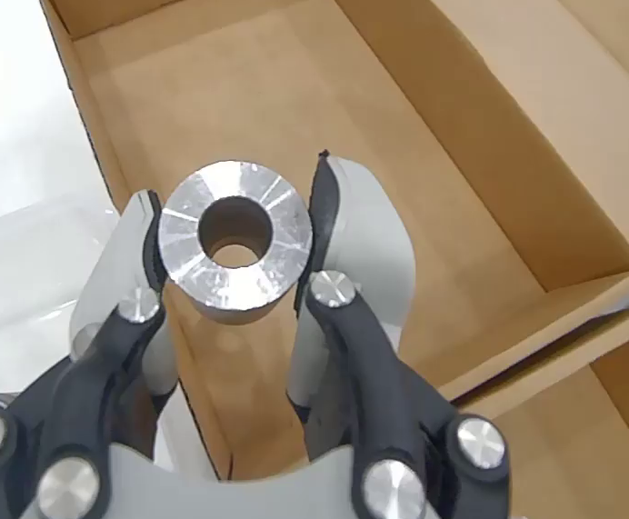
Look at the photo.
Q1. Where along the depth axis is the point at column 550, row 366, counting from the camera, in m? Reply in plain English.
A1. Measured from the camera, the point at column 550, row 366 is 0.195 metres away.

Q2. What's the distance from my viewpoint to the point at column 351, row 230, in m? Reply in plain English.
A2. The z-distance from the camera to the point at column 351, row 230 is 0.104 metres.

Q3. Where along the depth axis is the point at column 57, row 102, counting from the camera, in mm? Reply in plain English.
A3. Looking through the camera, the point at column 57, row 102 is about 272 millimetres away.

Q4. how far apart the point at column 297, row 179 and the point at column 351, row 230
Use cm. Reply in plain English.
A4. The point at column 351, row 230 lies at a distance from the point at column 297, row 179 of about 17.6 centimetres.

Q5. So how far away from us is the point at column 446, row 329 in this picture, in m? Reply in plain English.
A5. From the viewpoint of this photo, the point at column 446, row 329 is 0.260 metres away.

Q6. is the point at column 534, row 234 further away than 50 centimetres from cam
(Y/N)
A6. N

